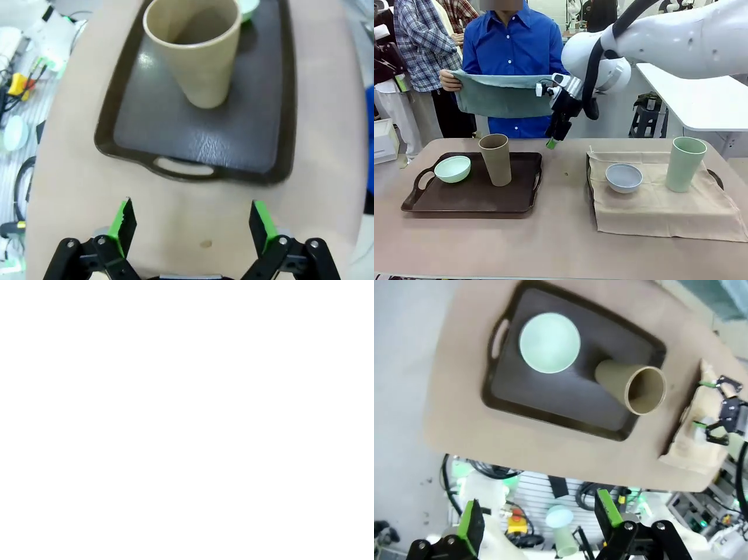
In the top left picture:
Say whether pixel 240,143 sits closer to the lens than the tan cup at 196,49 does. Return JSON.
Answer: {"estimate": false}
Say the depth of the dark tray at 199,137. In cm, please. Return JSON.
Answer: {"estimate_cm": 30.3}
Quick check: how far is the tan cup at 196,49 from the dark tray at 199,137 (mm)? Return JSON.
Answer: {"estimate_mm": 162}
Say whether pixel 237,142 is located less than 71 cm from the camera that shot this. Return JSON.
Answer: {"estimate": true}
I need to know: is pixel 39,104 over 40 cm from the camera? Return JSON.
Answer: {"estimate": true}
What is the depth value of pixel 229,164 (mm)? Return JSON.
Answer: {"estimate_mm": 288}
